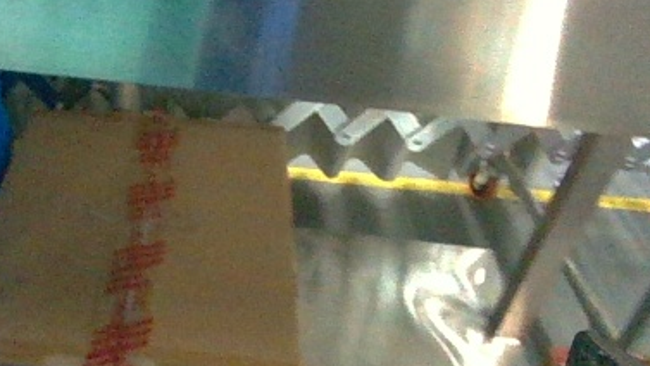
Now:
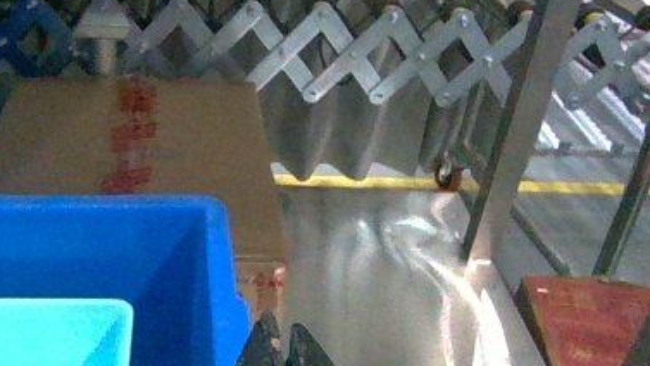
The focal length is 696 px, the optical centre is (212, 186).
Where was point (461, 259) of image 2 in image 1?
[486, 336]
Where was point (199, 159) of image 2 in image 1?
[216, 229]
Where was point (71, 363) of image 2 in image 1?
out of view
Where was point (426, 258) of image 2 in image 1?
[449, 331]
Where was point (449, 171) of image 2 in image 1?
[484, 180]
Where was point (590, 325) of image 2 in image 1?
out of view
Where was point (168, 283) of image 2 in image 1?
out of view
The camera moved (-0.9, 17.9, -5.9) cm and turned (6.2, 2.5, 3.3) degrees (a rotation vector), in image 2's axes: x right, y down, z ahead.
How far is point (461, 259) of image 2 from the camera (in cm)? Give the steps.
Match in image 1: (486, 336)
Lens distortion: small
Without the rotation = (486, 336) rotated by (-6.2, -2.5, -3.3) degrees = (469, 398)
Parallax in y = 398 - 259 = 139 px
Pixels from centre = 398 - 186 = 212 px
Depth = (focal length * move down - pixels from centre * move ahead) / parallax = (696 * 17.9 - 212 * (-5.9)) / 139 = (12458.4 - (-1250.8)) / 139 = 13709.2 / 139 = 98.6 cm
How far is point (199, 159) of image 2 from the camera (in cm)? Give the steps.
Match in image 1: (216, 229)
Lens distortion: small
Without the rotation = (216, 229) rotated by (-6.2, -2.5, -3.3) degrees = (190, 306)
Parallax in y = 306 - 159 = 147 px
Pixels from centre = 306 - 186 = 120 px
Depth = (focal length * move down - pixels from centre * move ahead) / parallax = (696 * 17.9 - 120 * (-5.9)) / 147 = (12458.4 - (-708)) / 147 = 13166.4 / 147 = 89.6 cm
